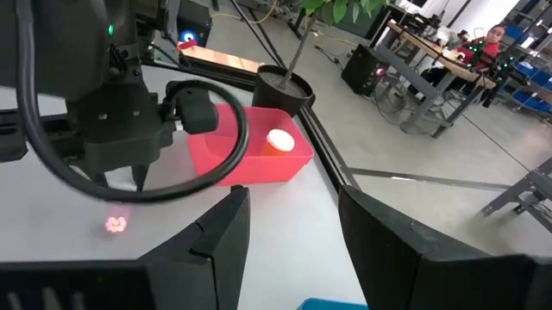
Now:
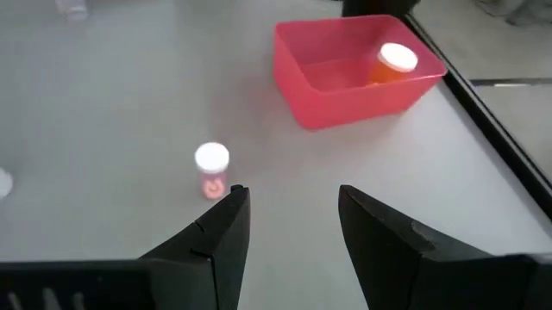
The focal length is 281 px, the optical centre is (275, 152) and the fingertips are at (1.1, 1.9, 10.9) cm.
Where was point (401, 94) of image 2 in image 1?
[280, 166]
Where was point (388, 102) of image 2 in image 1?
[272, 171]
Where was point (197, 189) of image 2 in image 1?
[100, 225]
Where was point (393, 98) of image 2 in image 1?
[275, 168]
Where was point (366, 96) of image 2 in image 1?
[251, 164]
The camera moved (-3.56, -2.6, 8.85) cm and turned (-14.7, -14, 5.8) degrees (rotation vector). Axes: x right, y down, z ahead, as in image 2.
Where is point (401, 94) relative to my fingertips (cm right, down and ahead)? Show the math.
Same point in image 1: (280, 166)
Lens distortion: small
Corrected for the turn = (280, 166) rotated by (14.7, 14, -5.8) degrees = (349, 88)
Parallax in x = 349 − 401 = -52 px
Pixels from centre = 349 − 275 = 74 px
Depth = (focal length × move right − pixels from centre × move ahead) / parallax = (281 × (-3.56) − 74 × 8.85) / (-52) = (-1000.36 − 654.9) / (-52) = -1655.26 / (-52) = 31.8 cm
Right of the camera ≈ 14.5 cm
Down from the camera ≈ -6.7 cm
Offset = (right, down, depth) − fingertips = (14.5, -6.7, 31.8) − (1.1, 1.9, 10.9) = (13.4, -8.6, 20.9) cm
Between the fingers? no
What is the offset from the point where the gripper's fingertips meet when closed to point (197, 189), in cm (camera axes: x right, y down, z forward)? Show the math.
Same point in image 1: (100, 225)
Lens distortion: small
Corrected for the turn = (100, 225) rotated by (14.7, 14, -5.8) degrees = (192, 159)
Parallax in y = 159 − 189 = -30 px
Pixels from centre = 159 − 152 = 7 px
Depth = (focal length × move down − pixels from centre × move ahead) / parallax = (281 × (-2.6) − 7 × 8.85) / (-30) = (-730.6 − 61.95) / (-30) = -792.55 / (-30) = 26.4 cm
Right of the camera = (x − centre x) × depth / focal length = (197 − 275) × 26.4 / 281 = -7.3 cm
Down from the camera = (y − centre y) × depth / focal length = (189 − 152) × 26.4 / 281 = 3.5 cm
Offset = (right, down, depth) − fingertips = (-7.3, 3.5, 26.4) − (1.1, 1.9, 10.9) = (-8.4, 1.6, 15.5) cm
Between the fingers? no
